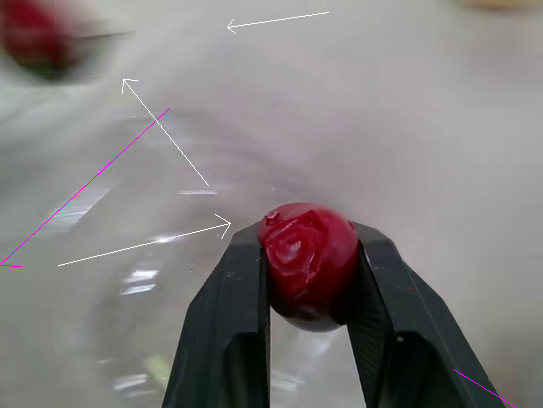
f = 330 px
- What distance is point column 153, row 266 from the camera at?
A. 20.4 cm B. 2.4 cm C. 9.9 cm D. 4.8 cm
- A
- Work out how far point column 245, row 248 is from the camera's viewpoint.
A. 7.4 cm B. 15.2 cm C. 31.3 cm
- A
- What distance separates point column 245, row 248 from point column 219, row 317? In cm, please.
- 1.8 cm
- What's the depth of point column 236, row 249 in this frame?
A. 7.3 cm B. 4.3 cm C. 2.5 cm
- A
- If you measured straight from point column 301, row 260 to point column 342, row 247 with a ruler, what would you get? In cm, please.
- 0.9 cm
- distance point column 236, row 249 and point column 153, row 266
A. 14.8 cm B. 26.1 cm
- A
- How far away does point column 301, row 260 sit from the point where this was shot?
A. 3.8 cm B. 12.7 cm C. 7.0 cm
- C
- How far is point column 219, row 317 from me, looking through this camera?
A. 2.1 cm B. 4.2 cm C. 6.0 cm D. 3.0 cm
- C
